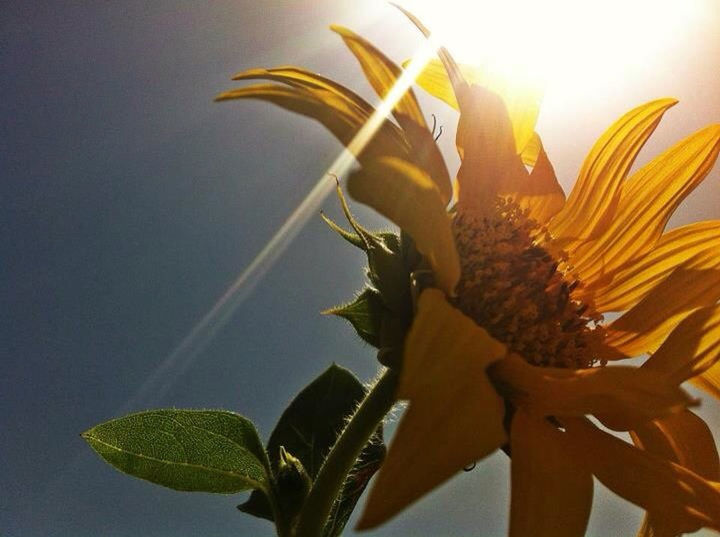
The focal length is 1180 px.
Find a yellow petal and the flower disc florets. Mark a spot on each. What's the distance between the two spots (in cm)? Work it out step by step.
Yellow petal: pixel (438, 407), depth ≈ 17.5 cm
Flower disc florets: pixel (521, 289), depth ≈ 24.7 cm
Offset across the image ≈ 2.7 cm
Depth offset = 24.7 - 17.5 = 7.2 cm
Distance = √(offset across the image² + depth offset²) = √(2.7² + 7.2²) = 7.7 cm
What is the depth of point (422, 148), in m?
0.228
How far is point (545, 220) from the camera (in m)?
0.277
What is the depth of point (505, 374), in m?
0.216
